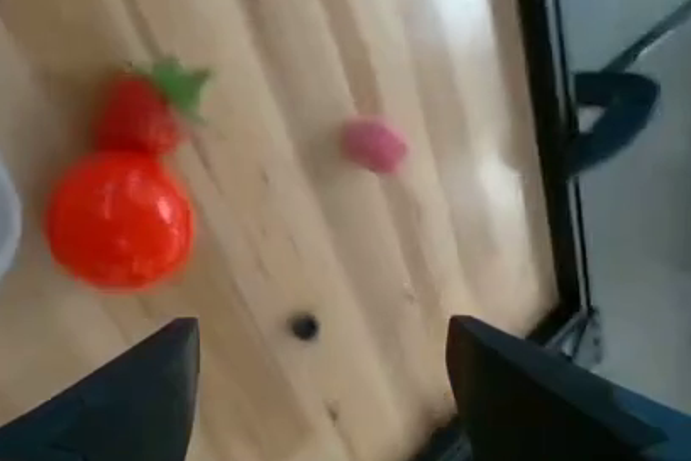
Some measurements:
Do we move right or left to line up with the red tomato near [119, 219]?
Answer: left
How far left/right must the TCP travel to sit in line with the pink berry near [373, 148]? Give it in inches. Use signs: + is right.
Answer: 1.5
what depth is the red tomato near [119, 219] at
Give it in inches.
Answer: 7.7
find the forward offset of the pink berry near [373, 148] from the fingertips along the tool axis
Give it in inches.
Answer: 7.3
